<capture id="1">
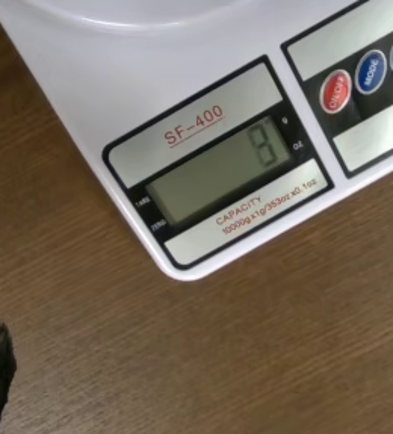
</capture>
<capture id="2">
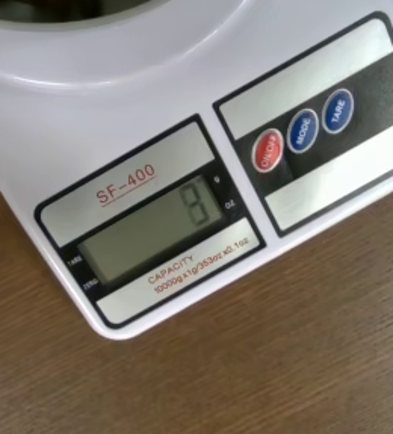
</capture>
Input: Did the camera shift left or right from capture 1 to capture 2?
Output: right
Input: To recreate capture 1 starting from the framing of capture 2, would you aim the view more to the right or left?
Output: left
